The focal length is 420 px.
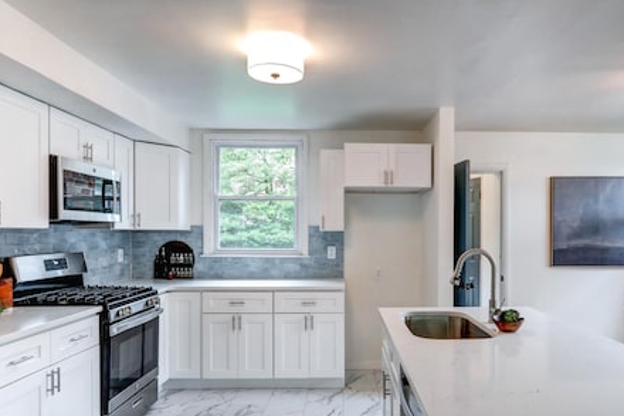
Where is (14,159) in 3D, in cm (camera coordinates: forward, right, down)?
(261, -166, -26)

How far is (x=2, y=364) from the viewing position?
1998mm

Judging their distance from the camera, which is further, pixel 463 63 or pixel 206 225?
pixel 206 225

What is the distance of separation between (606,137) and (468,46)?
9.21ft

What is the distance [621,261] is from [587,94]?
1999 millimetres

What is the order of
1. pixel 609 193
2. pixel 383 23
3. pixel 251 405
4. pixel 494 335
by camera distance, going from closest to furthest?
pixel 494 335 → pixel 383 23 → pixel 251 405 → pixel 609 193

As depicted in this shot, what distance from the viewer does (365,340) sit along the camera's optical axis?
13.4 feet

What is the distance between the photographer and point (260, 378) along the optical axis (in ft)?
12.0

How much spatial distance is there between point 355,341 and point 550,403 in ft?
10.4

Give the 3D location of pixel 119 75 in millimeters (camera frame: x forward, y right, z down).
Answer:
(3054, -1266, -870)

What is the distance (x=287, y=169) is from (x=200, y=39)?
2048mm

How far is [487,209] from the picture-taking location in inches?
189

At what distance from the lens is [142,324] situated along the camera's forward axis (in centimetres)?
317

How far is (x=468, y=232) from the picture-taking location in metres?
3.26

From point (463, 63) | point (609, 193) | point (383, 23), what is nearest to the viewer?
point (383, 23)

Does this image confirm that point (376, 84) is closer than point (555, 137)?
Yes

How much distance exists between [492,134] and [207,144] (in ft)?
9.56

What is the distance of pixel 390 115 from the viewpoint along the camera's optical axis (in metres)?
3.72

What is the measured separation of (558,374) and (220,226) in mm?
3590

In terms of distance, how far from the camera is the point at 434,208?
357cm

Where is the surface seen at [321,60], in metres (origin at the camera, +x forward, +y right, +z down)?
(2.62, 0.07, -0.88)

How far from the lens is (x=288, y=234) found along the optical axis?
4.33 m

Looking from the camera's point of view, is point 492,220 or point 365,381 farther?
point 492,220
